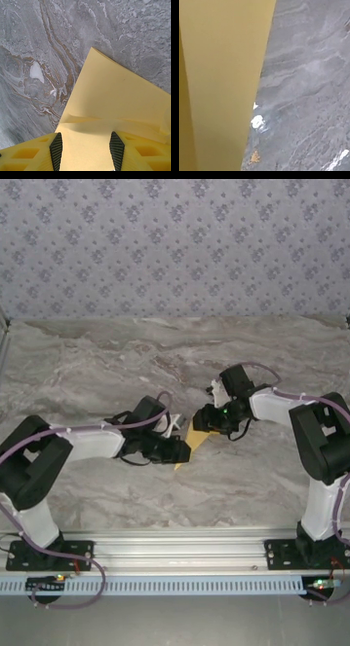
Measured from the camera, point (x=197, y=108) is 78 mm away.
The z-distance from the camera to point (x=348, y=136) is 148 mm.
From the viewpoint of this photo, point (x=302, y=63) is 123 mm away.
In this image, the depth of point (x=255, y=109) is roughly 113 mm.
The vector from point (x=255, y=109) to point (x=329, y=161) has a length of 50 mm.
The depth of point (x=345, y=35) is 136 mm.
